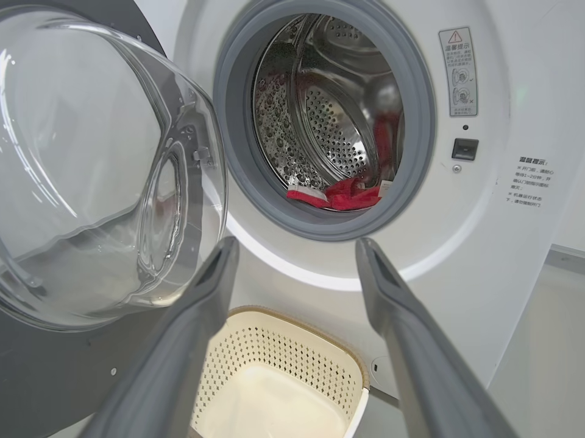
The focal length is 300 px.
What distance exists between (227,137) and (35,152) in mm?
283

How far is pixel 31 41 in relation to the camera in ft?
0.594

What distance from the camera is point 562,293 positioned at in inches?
28.67

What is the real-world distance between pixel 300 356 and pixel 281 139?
0.461 meters

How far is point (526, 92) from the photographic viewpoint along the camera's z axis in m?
0.238

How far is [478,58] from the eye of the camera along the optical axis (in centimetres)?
25.6

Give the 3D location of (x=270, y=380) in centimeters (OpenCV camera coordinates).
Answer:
(-4.3, 30.2, 55.9)

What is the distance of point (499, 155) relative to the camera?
273mm

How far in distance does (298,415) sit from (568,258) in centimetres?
84.2

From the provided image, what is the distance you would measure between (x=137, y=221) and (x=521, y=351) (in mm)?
732

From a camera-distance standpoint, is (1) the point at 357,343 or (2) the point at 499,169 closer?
(2) the point at 499,169

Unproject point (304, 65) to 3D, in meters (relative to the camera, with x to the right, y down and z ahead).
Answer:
(0.026, -0.353, 0.682)

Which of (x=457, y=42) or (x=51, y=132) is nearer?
(x=51, y=132)

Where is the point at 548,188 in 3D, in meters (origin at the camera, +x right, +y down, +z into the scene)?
(0.219, -0.026, 0.259)

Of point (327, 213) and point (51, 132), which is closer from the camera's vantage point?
point (51, 132)

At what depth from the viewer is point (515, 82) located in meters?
0.239

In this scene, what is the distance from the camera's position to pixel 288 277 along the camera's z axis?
49.8cm

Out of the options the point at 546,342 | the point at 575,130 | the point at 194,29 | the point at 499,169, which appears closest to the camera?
the point at 575,130

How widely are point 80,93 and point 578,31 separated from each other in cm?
36.2

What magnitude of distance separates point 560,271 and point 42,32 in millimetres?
1102

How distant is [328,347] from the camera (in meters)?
0.479

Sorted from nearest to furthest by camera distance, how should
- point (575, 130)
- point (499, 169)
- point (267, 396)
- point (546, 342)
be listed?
1. point (575, 130)
2. point (499, 169)
3. point (267, 396)
4. point (546, 342)

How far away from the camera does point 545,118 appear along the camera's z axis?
238 mm
